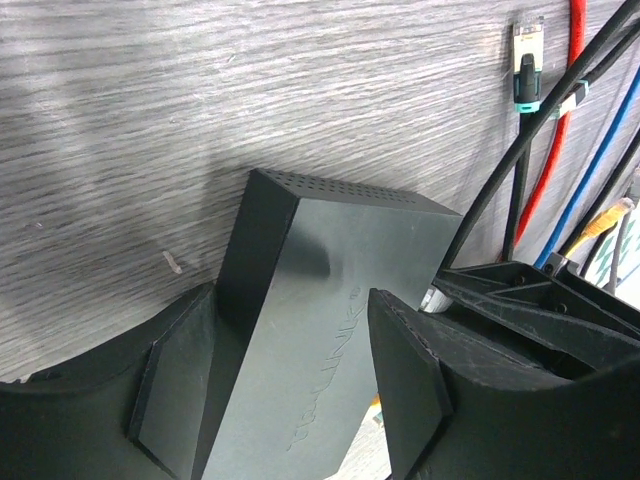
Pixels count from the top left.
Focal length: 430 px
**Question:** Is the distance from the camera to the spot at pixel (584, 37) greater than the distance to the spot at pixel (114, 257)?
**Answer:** Yes.

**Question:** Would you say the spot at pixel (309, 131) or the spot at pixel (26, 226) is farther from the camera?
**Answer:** The spot at pixel (309, 131).

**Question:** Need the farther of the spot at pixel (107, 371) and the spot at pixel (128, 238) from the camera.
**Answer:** The spot at pixel (128, 238).

